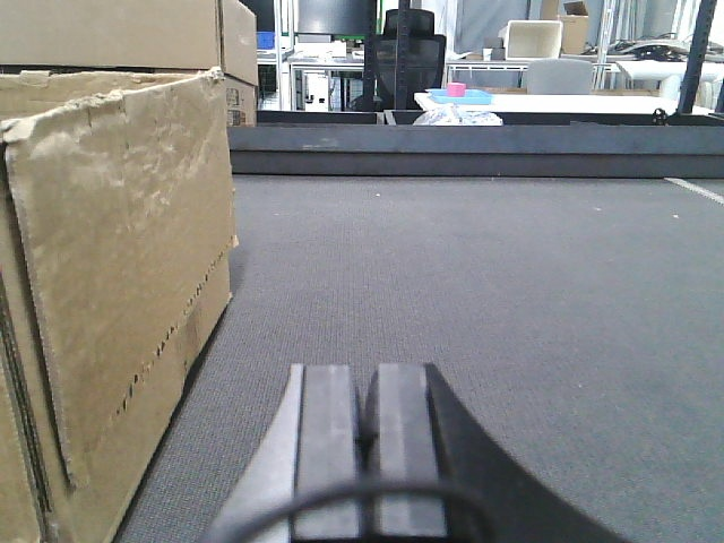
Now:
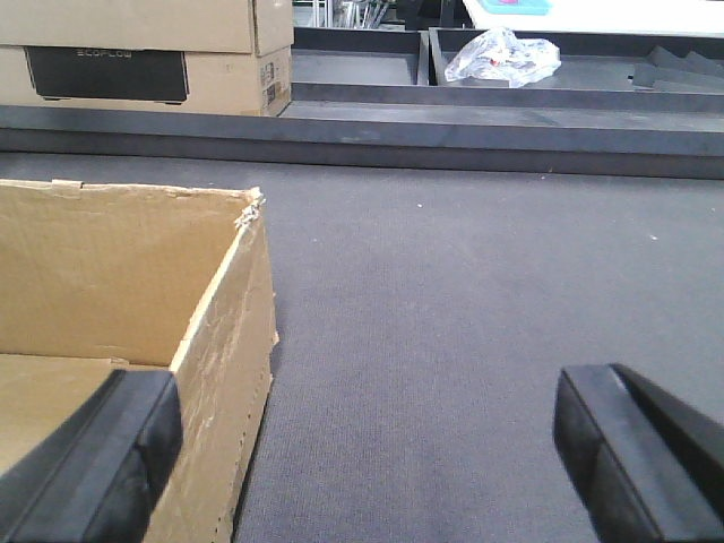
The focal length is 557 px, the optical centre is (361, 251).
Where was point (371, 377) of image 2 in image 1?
[332, 293]
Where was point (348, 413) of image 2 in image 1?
[309, 315]
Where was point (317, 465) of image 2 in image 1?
[276, 343]
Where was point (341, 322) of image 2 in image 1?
[302, 263]
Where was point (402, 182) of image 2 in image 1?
[361, 182]
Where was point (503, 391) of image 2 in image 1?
[463, 299]
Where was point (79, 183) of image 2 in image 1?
[46, 75]
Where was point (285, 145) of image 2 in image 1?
[248, 155]
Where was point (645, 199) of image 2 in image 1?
[588, 187]
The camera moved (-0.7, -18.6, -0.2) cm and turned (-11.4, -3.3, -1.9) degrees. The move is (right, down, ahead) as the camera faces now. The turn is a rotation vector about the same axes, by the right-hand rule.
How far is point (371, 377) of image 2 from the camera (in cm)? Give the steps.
Same point in image 1: (332, 293)
Lens distortion: small
With the camera's turn undone = (332, 293) rotated by (11.4, 3.3, 1.9) degrees = (365, 181)
Shift in y = 181 - 377 = -196 px
Pixels from centre = 181 - 251 = -70 px
Depth = (focal length * move down - pixels from centre * move ahead) / shift = (557 * (-18.6) - (-70) * (-0.2)) / (-196) = (-10360.2 - 14) / (-196) = -10374.2 / (-196) = 52.9 cm
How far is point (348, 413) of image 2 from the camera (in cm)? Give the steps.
Same point in image 1: (309, 315)
Lens distortion: small
With the camera's turn undone = (309, 315) rotated by (11.4, 3.3, 1.9) degrees = (341, 203)
Shift in y = 203 - 413 = -210 px
Pixels from centre = 203 - 251 = -48 px
Depth = (focal length * move down - pixels from centre * move ahead) / shift = (557 * (-18.6) - (-48) * (-0.2)) / (-210) = (-10360.2 - 9.6) / (-210) = -10369.8 / (-210) = 49.4 cm
